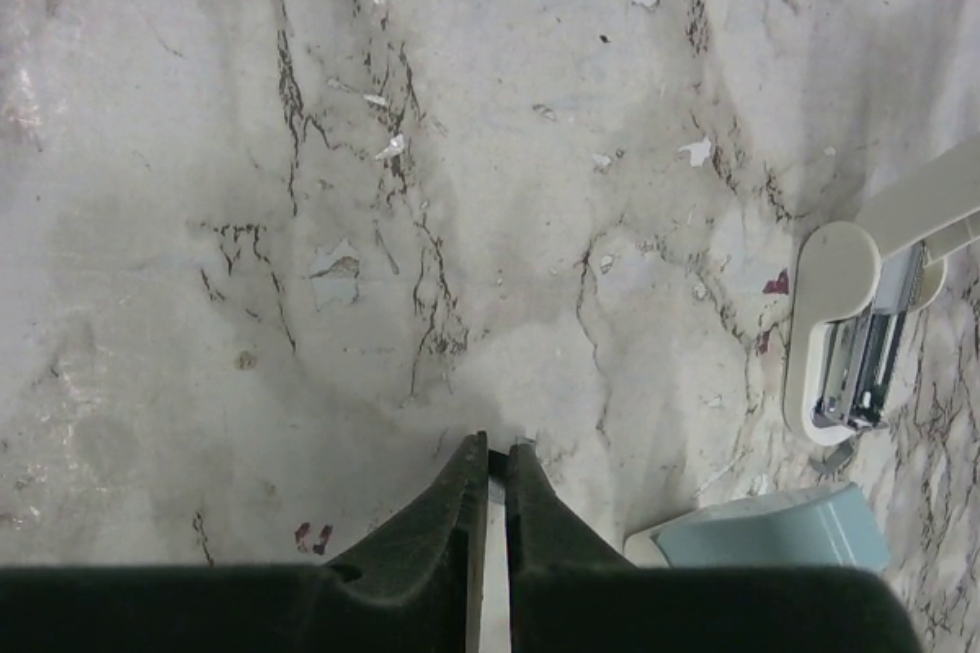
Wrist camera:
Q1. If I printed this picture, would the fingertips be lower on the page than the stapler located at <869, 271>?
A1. yes

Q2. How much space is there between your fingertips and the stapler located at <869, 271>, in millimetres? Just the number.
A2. 103

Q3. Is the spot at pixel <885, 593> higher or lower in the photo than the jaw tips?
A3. lower

